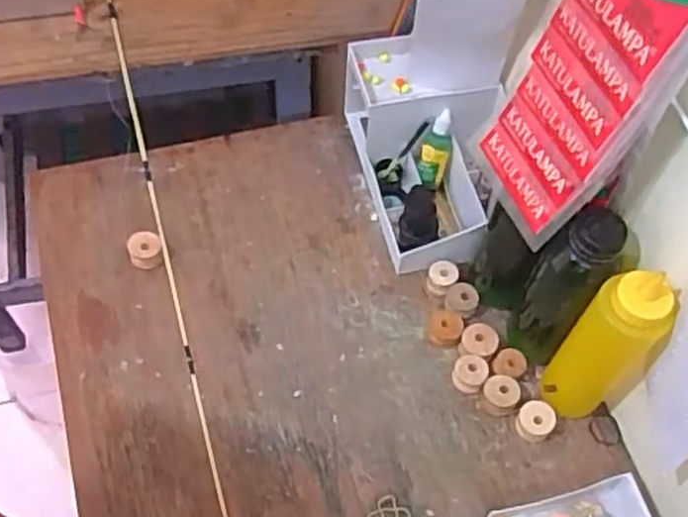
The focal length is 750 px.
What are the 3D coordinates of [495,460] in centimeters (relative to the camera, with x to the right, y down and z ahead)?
(14.0, 18.7, 67.6)

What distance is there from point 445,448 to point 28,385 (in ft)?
3.339

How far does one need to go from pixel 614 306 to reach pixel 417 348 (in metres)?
0.217

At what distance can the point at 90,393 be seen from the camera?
69.7 centimetres

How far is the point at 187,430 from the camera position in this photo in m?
0.683

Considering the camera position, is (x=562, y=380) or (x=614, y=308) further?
(x=562, y=380)

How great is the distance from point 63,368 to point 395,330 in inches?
12.69

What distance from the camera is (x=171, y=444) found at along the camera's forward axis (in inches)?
26.70

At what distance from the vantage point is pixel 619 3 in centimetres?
49.5

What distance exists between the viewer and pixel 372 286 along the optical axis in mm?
770

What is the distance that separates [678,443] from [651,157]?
21.8cm

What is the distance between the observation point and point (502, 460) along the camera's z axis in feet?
2.221

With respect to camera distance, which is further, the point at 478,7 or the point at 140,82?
the point at 140,82

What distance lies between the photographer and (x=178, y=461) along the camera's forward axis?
2.201 feet

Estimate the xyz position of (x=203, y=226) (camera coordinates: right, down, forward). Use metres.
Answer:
(-0.151, -0.032, 0.813)

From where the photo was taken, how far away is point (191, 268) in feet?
2.556

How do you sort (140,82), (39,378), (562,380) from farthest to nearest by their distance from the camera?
(39,378), (140,82), (562,380)

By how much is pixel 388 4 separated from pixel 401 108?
152 mm

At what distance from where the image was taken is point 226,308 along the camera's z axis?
2.451 ft

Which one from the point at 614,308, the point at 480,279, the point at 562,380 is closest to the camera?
the point at 614,308

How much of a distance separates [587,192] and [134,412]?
17.24 inches

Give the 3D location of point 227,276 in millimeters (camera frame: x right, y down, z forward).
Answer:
(-120, 21, 776)
